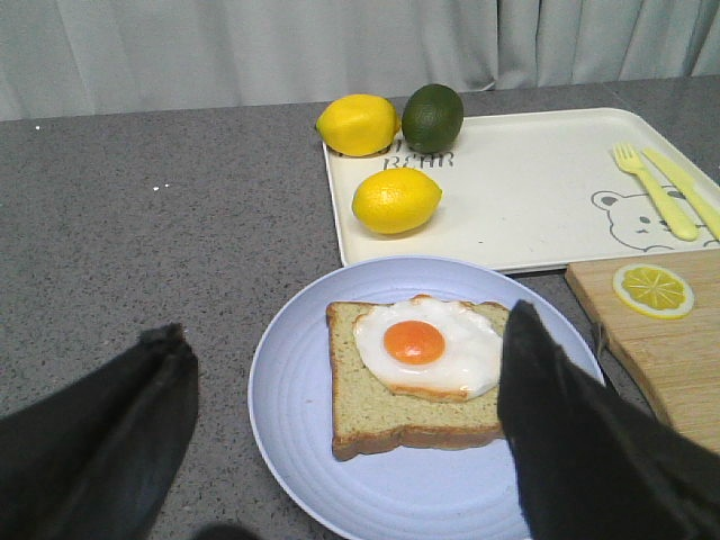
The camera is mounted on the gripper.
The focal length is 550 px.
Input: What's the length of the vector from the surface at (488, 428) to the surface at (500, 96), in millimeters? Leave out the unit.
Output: 532
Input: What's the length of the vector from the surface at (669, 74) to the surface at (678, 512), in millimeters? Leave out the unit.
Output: 878
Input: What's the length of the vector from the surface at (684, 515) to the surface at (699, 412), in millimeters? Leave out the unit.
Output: 342
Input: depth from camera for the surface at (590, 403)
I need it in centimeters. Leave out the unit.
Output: 8.2
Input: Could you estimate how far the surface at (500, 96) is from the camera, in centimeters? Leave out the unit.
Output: 75.0
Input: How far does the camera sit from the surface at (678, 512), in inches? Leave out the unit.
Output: 2.5
